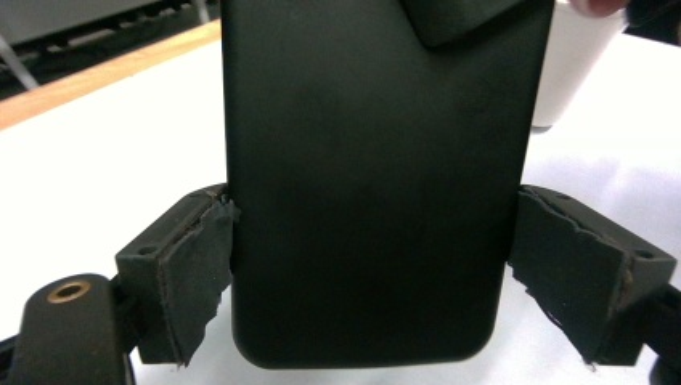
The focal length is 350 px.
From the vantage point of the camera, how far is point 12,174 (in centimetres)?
25.4

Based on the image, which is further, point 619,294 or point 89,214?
point 89,214

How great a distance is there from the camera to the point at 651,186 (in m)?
0.238

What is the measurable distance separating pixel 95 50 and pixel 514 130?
7.074 feet

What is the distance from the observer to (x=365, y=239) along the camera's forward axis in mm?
89

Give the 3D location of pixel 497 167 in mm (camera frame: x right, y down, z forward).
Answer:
(39, -6, 87)

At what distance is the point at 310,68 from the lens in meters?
0.079

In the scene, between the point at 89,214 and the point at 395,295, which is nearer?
the point at 395,295

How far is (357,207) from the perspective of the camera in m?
0.086

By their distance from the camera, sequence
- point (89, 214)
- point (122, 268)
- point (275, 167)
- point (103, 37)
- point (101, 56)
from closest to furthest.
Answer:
point (122, 268) < point (275, 167) < point (89, 214) < point (101, 56) < point (103, 37)

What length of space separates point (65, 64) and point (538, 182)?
206.2 cm

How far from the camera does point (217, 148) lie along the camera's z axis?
26.9 cm

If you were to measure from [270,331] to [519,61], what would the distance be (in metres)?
0.093

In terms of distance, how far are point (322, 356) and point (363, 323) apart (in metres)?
0.016

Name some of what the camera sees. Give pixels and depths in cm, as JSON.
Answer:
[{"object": "case", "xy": [370, 161], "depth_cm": 8.4}]

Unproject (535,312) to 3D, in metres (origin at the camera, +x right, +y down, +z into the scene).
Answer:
(0.102, 0.062, 0.181)

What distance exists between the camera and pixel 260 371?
0.164 metres

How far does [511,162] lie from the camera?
3.45 inches
